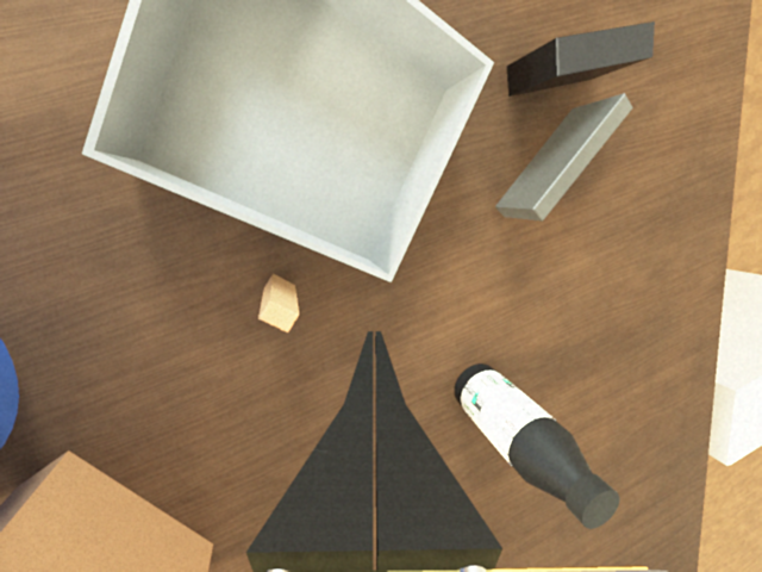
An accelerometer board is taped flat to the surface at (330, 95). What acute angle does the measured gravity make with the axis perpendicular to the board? 0 degrees.
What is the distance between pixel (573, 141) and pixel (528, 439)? 0.232m.
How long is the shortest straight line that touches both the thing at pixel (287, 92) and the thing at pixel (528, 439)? 0.151m.
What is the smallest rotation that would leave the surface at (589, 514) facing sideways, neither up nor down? 89 degrees.
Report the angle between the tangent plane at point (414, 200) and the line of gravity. 0 degrees.
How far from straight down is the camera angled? 23 degrees.
